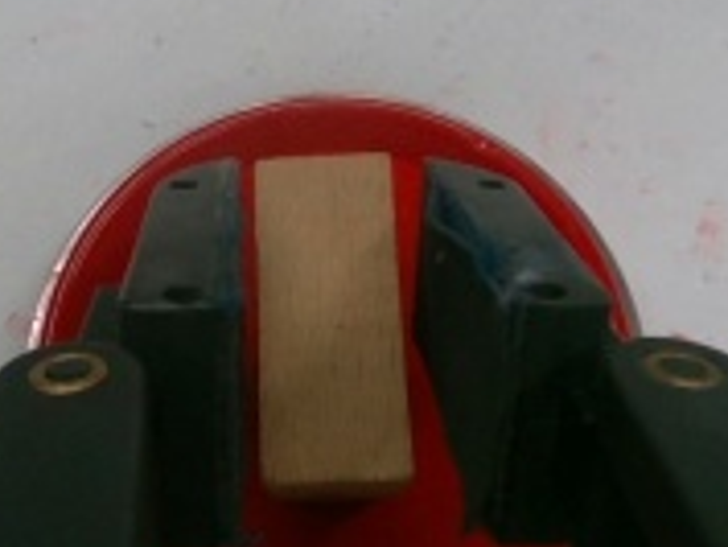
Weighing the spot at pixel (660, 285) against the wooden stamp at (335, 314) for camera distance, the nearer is the wooden stamp at (335, 314).
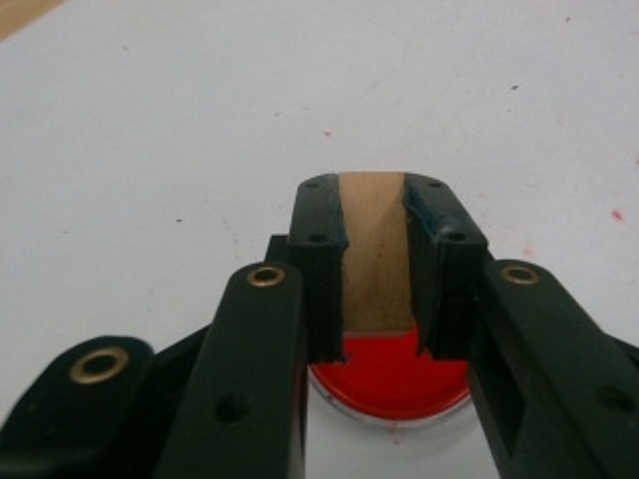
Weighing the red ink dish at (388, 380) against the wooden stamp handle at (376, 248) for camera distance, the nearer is the wooden stamp handle.
